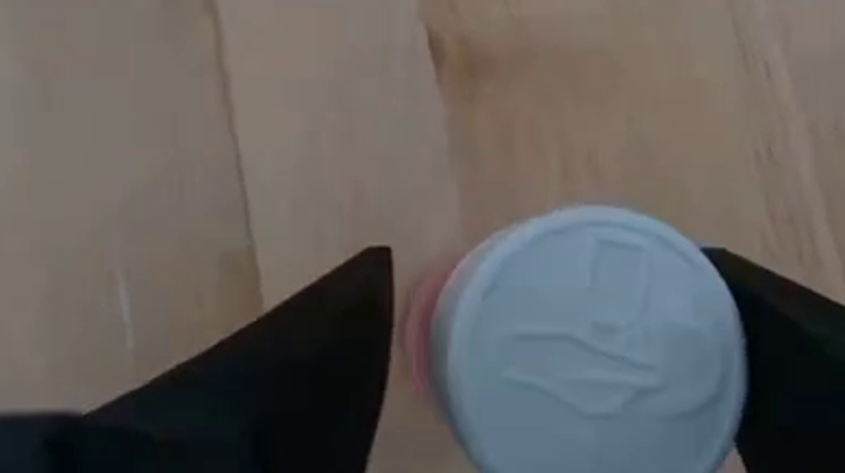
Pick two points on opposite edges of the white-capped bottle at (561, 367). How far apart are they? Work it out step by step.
Real span ≈ 3.9 cm
Edge pixels: (431, 367), (746, 367)
Span in pixels = 746 - 431 = 315 px
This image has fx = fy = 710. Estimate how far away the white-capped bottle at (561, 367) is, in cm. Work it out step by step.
Distance = focal length * real span / span in pixels = 710 * 3.9 / 315 = 8.8 cm
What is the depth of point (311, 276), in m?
0.16
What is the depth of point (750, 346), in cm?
8.8
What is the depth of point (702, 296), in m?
0.09
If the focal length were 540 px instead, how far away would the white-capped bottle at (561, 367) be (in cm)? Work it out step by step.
Distance = focal length * real span / span in pixels = 540 * 3.9 / 315 = 6.7 cm
